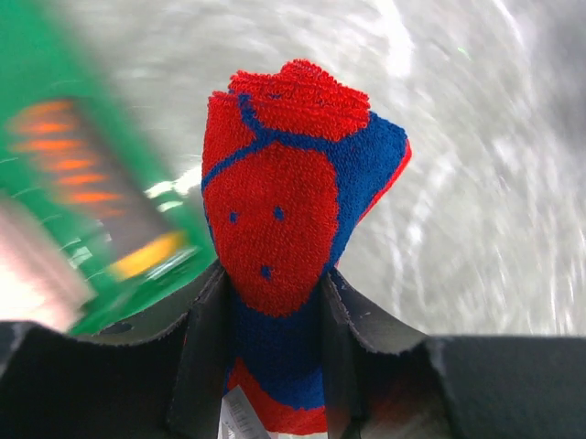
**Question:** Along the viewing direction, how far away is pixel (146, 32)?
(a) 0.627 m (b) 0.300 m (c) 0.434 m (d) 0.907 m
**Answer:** b

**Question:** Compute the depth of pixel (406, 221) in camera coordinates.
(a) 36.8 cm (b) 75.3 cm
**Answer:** a

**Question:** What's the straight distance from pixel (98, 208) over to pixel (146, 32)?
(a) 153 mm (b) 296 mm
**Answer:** a

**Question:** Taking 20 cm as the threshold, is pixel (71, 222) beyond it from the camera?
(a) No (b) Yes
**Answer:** b

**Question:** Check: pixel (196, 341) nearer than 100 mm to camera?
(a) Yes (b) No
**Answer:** a

